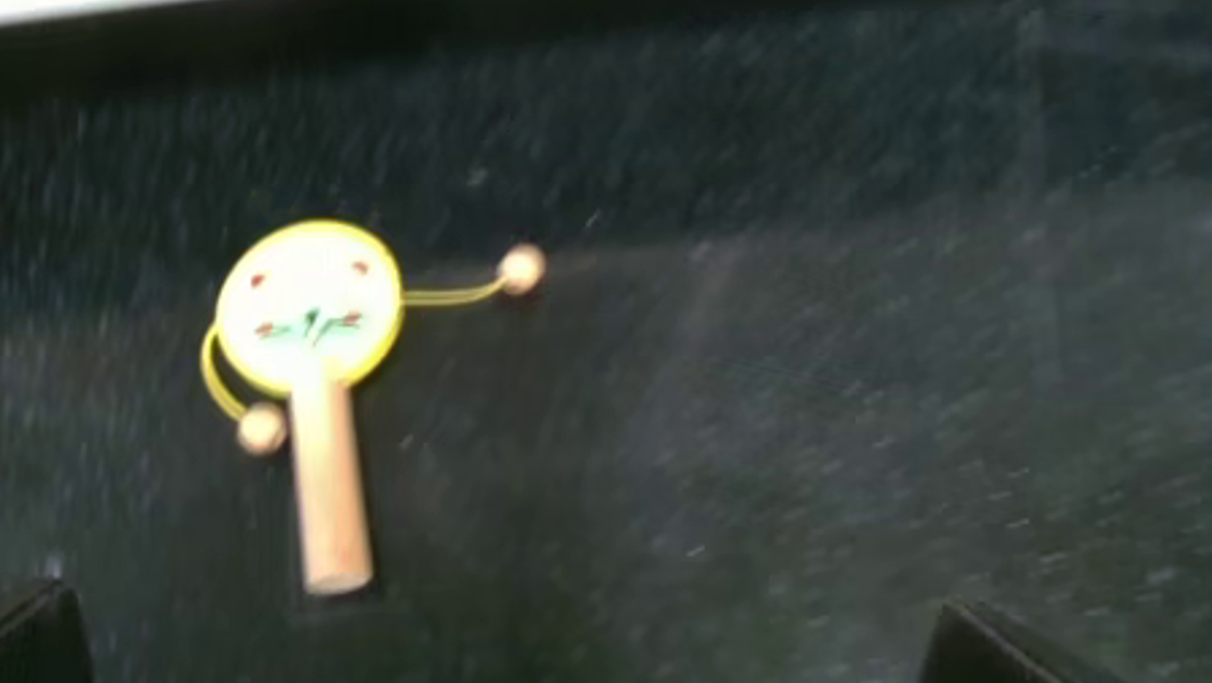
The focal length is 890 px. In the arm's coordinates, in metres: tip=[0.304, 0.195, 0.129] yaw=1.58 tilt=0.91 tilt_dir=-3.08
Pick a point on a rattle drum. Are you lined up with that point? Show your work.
Rattle drum: pixel (311, 352)
Spot straight below the gripper: (540, 663)
Error right in the picture ≈ -0.062 m
Error up in the picture ≈ 0.078 m
Picture right, in the arm's axes = (cos(yaw), sin(yaw)) = (cos(1.58), sin(1.58)) = (-0.009, 1.000)
Picture up, in the arm's axes = (-sin(yaw), cos(yaw)) = (-1.000, -0.009)
Move = error right × picture right + error up × picture up = -0.062 × (-0.009, 1.000) + 0.078 × (-1.000, -0.009) = (-0.077, -0.063) m
Target = tip + move = (0.304, 0.195) + (-0.077, -0.063) = (0.227, 0.132) m
Length of the move = √((-0.077)² + (-0.063)²) = 0.099 m
Lined up (within 0.02 m)? 0.099 ≥ 0.02, so no
